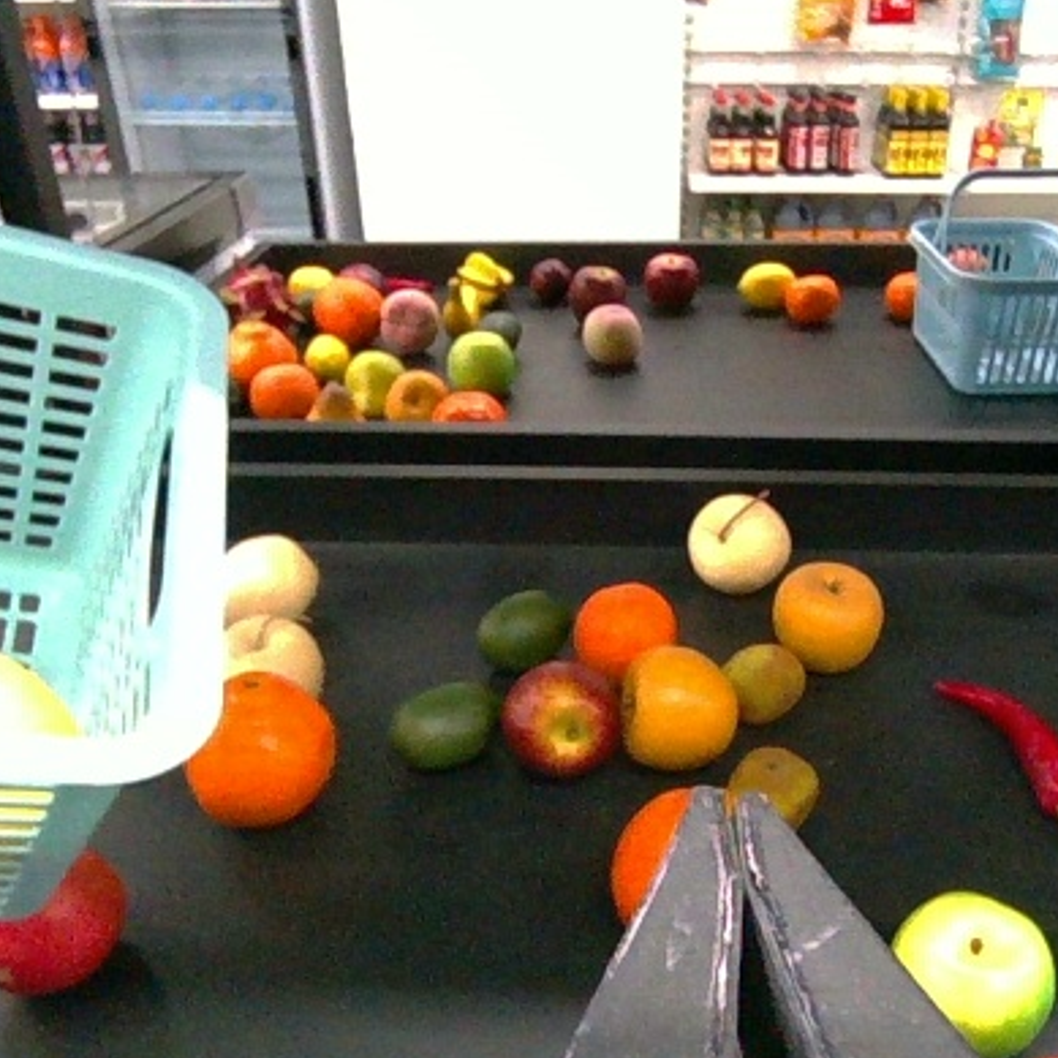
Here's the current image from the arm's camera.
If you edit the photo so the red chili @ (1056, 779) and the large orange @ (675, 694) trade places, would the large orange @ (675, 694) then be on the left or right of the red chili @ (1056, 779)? right
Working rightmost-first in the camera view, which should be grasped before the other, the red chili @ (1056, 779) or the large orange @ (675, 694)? the red chili
